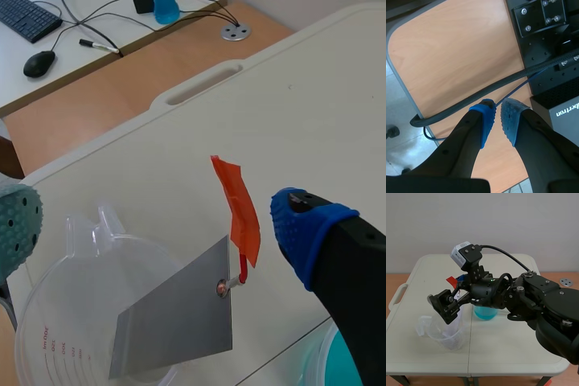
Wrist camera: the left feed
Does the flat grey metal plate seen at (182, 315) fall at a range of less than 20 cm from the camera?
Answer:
yes
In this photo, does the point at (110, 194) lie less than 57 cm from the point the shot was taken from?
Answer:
yes
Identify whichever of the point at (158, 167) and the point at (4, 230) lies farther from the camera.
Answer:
the point at (158, 167)
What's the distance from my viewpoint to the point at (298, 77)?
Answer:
about 35.0 cm
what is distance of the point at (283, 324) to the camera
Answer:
about 22.5 cm
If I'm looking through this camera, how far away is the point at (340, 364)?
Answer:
about 19.0 cm
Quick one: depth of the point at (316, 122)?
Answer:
about 31.4 cm
